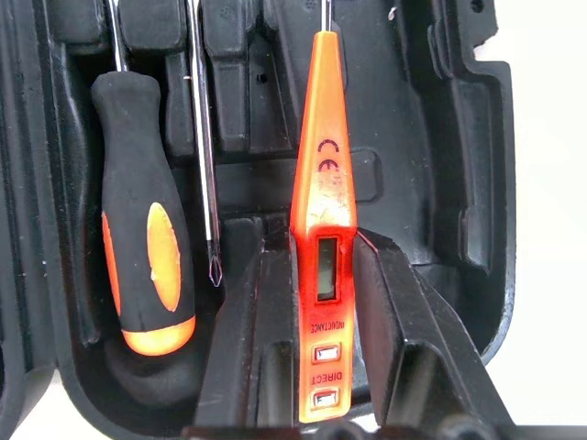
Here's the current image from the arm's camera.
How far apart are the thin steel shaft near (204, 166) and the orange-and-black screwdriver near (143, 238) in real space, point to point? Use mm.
28 millimetres
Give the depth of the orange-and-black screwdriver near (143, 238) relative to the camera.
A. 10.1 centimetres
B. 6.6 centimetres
A
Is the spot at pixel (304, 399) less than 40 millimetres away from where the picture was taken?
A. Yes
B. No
B
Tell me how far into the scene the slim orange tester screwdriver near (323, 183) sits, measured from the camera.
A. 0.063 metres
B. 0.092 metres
B
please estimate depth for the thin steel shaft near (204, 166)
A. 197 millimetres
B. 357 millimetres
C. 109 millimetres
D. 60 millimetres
C
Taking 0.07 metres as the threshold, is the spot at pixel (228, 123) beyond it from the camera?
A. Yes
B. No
A
